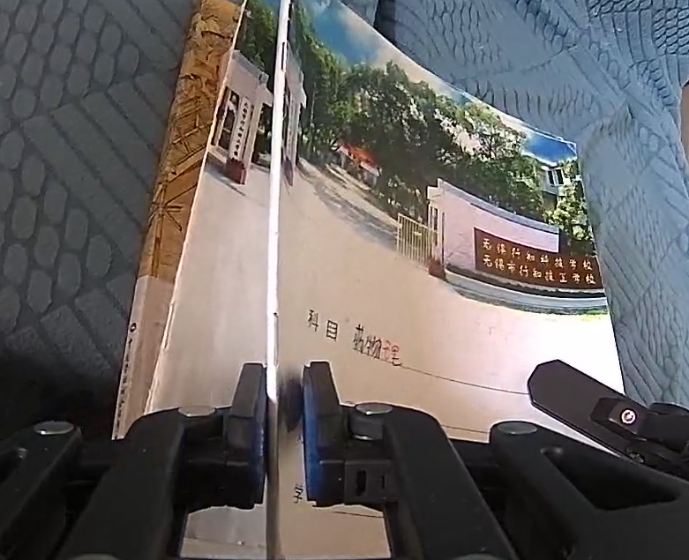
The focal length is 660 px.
Based on this photo, what's the distance between pixel (502, 389) and the thin notebook at (436, 302) in centimetres? A rough figure will do.
Answer:
It's about 4cm.
Quick one: pixel (502, 389) or pixel (24, 283), which is farther out from the camera?
Answer:
Pixel (502, 389) is farther.
Estimate depth: the thin notebook at (436, 302). Report lengths in centimetres. A rough figure will do.
Answer:
Close to 22cm.
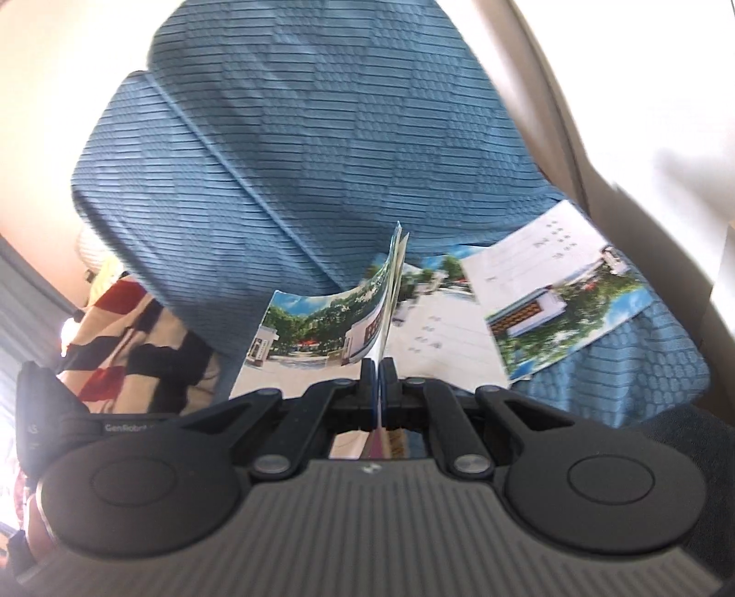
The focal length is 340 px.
Based on this photo, what's the distance between pixel (132, 485) and pixel (589, 327) in centimetres? A rough figure will do.
Answer:
It's about 33cm.
Quick one: pixel (589, 327) or pixel (379, 463), which is farther out from the camera?
Answer:
Pixel (589, 327) is farther.
Estimate depth: pixel (132, 485). Report lengths in centimetres. A rough figure will do.
Answer:
Close to 4cm.
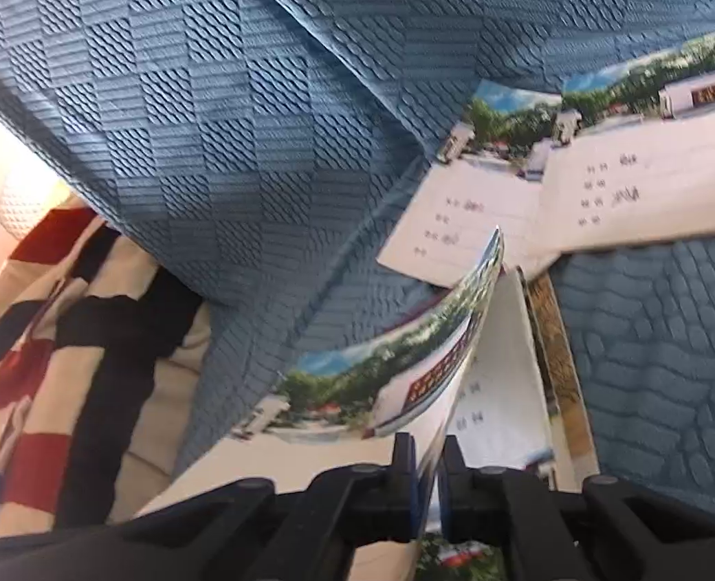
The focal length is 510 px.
Based on this photo, what's the distance between pixel (254, 263) and pixel (34, 447) in centimetres? A rough figure will do.
Answer:
It's about 34cm.
Quick one: pixel (680, 349) or the brown-edged cover at (555, 353), which is farther out from the camera?
Answer:
The brown-edged cover at (555, 353) is farther.
Estimate depth: pixel (13, 436). Report lengths in centimetres. A rough figure will do.
Answer:
Close to 49cm.
